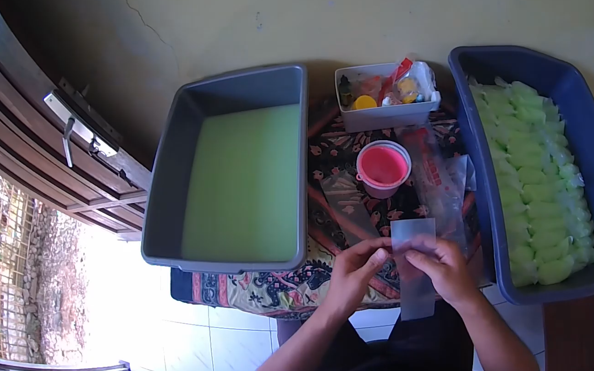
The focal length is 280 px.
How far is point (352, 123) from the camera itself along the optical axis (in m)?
0.53

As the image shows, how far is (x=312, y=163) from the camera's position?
21.89 inches

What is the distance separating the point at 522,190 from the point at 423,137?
9.07 inches

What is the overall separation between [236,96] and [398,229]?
0.44 m

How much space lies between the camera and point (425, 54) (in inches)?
19.25

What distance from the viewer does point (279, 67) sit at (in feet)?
1.71

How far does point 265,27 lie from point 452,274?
499 mm

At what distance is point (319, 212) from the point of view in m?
0.51

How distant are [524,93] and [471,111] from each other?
24.5 centimetres

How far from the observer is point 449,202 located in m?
0.45

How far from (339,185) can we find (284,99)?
223 mm

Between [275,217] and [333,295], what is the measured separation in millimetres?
200

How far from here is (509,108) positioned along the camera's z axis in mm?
446

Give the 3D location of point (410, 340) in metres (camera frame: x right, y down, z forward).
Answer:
(0.232, 0.345, 0.513)

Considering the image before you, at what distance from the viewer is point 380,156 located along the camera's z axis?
0.46m

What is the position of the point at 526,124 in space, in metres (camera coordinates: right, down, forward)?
(0.462, -0.127, 0.423)

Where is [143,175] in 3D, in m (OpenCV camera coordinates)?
(-0.439, -0.026, 0.710)

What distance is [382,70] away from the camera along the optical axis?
1.733 feet
